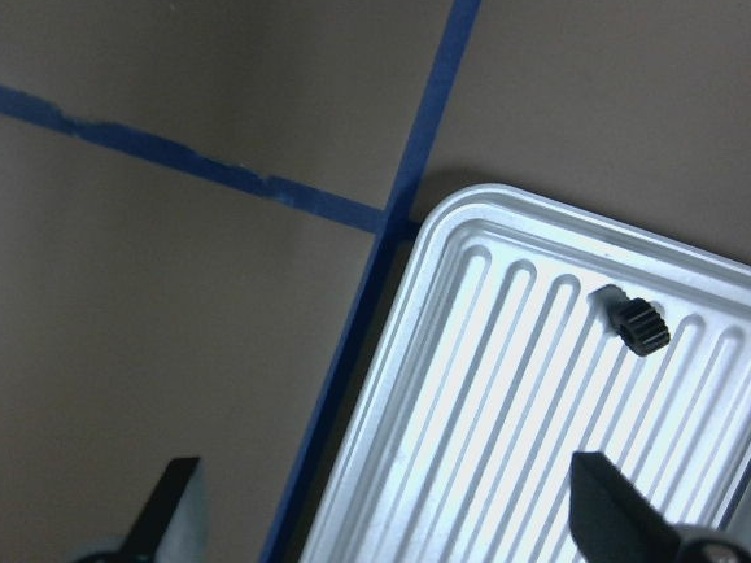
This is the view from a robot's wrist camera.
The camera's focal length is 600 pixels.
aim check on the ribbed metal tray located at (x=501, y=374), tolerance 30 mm No
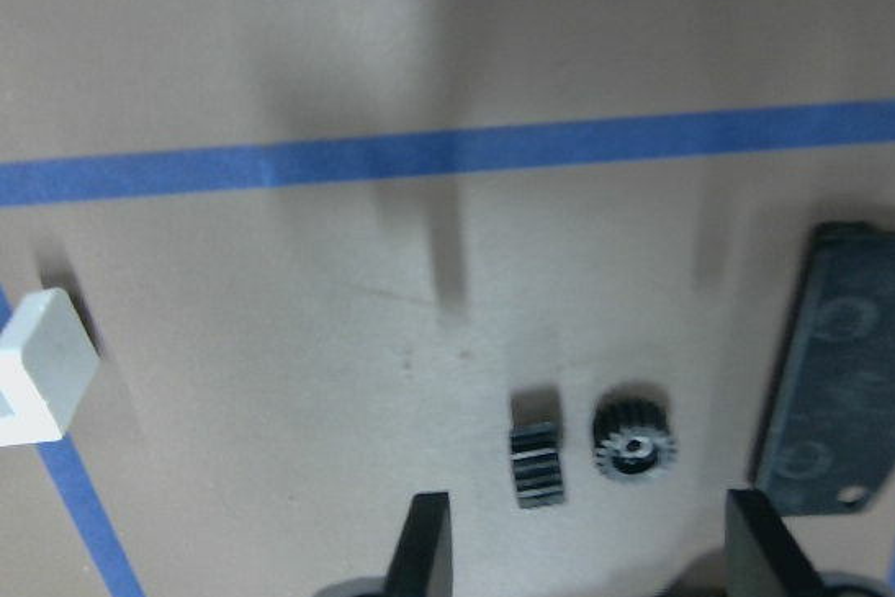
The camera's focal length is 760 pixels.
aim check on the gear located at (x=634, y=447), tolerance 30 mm Yes
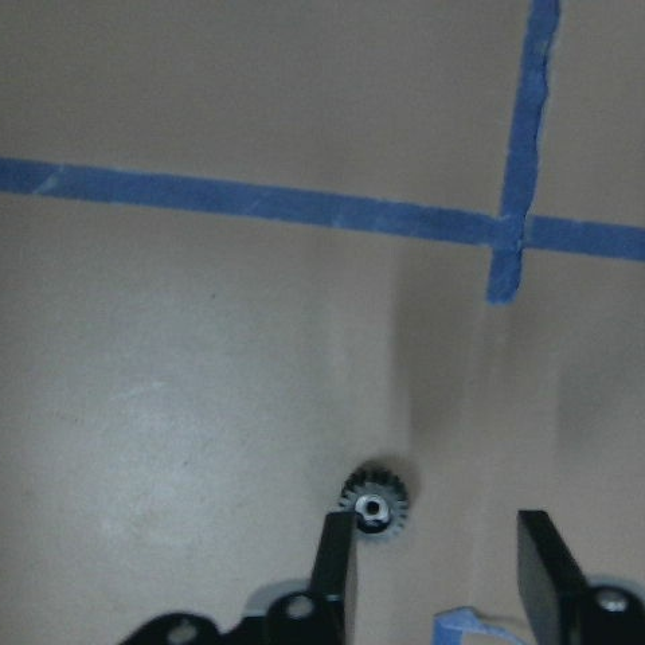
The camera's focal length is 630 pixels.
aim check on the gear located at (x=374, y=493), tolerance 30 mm Yes
